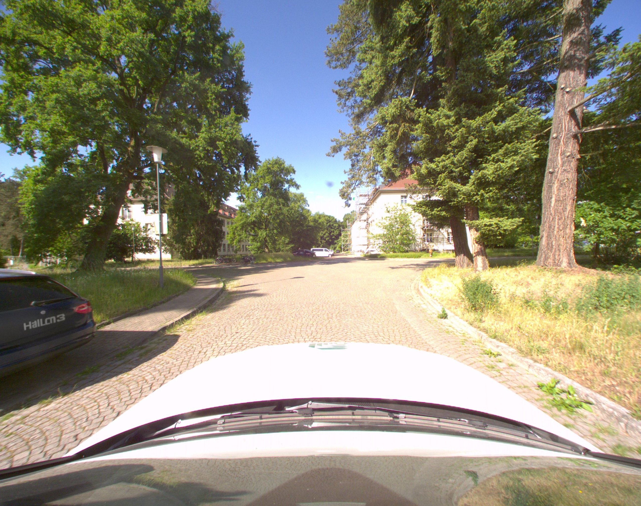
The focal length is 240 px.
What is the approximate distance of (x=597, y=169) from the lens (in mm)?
10458

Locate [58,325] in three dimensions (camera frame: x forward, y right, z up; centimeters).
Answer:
(314, -349, -95)

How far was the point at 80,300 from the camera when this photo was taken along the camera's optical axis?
3.40 metres

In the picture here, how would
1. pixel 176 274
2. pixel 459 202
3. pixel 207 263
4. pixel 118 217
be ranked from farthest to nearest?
pixel 207 263, pixel 118 217, pixel 176 274, pixel 459 202

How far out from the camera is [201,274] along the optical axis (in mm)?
17190

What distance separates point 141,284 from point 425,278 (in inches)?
434

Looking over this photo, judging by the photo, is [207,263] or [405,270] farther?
[207,263]

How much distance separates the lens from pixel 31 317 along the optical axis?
292 cm

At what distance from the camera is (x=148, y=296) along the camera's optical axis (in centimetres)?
746

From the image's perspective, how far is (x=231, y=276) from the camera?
1601 centimetres

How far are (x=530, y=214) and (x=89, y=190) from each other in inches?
1017

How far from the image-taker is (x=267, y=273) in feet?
53.1

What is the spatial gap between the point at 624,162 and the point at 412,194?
9250 millimetres

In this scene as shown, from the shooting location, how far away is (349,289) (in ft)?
29.3

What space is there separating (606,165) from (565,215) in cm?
256

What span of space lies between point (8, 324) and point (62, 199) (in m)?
17.1

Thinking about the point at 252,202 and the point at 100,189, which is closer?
the point at 100,189

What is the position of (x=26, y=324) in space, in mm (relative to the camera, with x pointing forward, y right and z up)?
(2814, -3504, -849)

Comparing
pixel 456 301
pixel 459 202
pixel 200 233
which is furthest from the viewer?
pixel 200 233

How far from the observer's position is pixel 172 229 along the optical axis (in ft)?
115

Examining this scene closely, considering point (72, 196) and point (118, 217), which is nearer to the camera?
point (72, 196)

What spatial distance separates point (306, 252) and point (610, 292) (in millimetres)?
33968

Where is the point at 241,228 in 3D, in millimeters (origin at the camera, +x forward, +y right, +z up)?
(55629, -19399, 5327)
